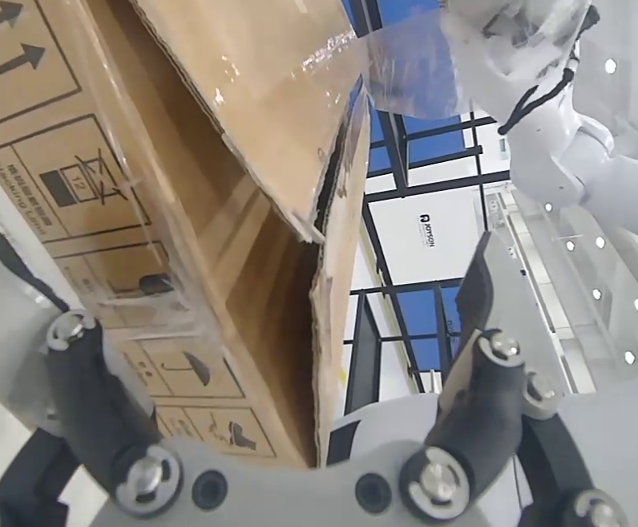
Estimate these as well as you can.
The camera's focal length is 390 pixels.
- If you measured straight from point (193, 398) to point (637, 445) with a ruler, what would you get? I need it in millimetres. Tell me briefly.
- As the crow flies, point (193, 398) to point (637, 445) is 401 millimeters.
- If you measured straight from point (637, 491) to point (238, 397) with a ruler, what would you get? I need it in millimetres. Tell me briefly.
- As the crow flies, point (637, 491) to point (238, 397) is 369 millimeters.
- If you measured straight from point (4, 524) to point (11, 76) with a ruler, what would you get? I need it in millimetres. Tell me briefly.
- As the crow flies, point (4, 524) to point (11, 76) is 97 millimeters.
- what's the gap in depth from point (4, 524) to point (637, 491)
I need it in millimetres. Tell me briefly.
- Along the optical axis, point (637, 491) is offset behind point (4, 524) by 264 millimeters.
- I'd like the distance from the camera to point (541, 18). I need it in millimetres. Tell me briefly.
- In camera coordinates, point (541, 18) has a depth of 193 millimeters.
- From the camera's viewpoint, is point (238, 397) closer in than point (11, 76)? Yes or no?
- No
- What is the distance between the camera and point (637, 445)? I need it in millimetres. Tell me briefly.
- Along the camera's viewing axis, point (637, 445) is 354 millimeters out.
